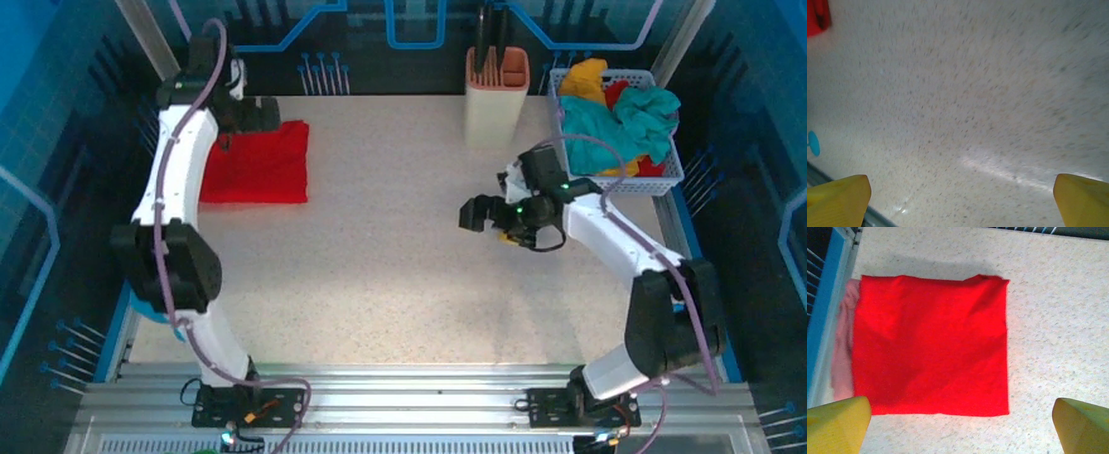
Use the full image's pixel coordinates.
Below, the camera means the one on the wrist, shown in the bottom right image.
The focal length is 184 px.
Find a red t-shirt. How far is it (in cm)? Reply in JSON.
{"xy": [931, 345], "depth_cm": 26.7}
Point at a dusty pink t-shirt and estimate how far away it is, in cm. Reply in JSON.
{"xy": [842, 352], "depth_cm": 28.1}
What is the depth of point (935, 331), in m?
0.268
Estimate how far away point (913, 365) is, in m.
0.263
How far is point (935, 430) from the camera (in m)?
0.309
